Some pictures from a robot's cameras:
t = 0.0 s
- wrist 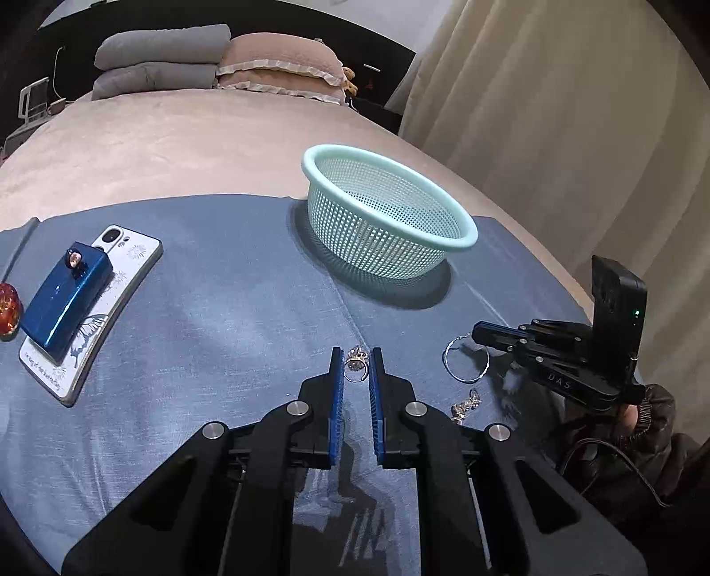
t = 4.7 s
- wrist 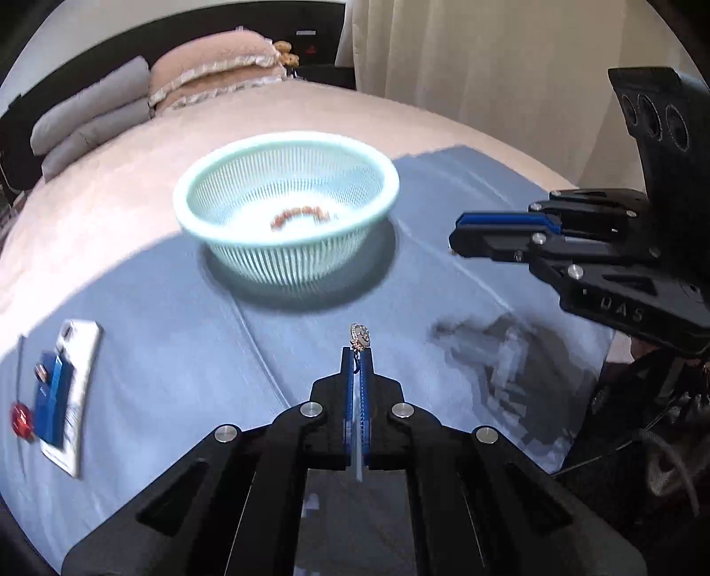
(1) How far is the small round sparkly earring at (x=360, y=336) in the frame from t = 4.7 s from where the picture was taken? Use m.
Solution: 0.126 m.
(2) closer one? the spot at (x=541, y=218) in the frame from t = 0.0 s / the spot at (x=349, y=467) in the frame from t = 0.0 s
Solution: The spot at (x=349, y=467) in the frame from t = 0.0 s.
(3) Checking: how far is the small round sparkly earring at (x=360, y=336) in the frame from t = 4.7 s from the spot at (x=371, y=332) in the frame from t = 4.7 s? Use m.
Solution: 0.082 m.
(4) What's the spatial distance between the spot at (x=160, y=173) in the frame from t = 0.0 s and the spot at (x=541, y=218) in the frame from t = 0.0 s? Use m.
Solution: 1.371 m.
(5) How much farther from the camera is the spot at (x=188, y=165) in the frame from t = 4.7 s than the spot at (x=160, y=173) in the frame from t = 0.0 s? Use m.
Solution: 0.111 m.
